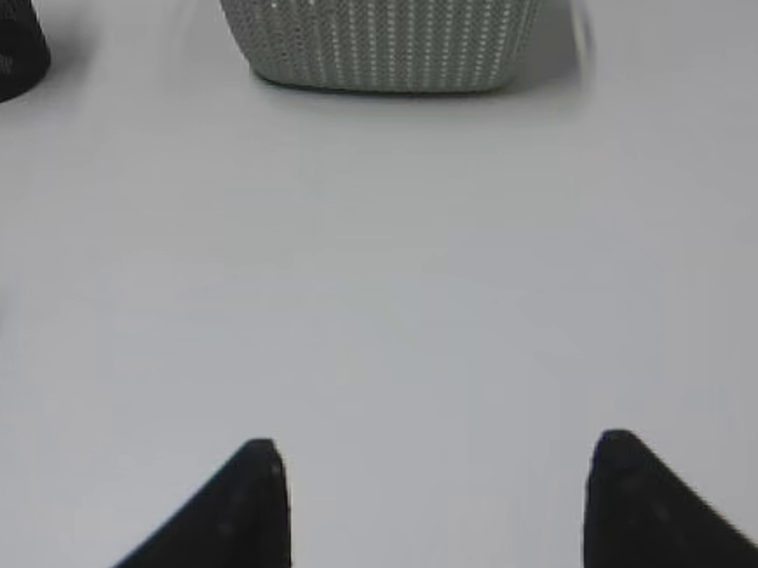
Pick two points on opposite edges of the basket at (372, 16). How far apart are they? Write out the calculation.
Actual span ≈ 17.0 cm
Edges: (227, 15), (535, 15)
Apparent span = 535 - 227 = 308 px
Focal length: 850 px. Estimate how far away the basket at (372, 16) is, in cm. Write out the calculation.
Depth = focal length * actual span / apparent span = 850 * 17.0 / 308 = 46.9 cm
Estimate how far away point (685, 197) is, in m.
0.47
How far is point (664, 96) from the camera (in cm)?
52.2
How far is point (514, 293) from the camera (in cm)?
42.2
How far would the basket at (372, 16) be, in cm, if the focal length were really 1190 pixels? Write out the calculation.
Depth = focal length * actual span / apparent span = 1190 * 17.0 / 308 = 65.7 cm
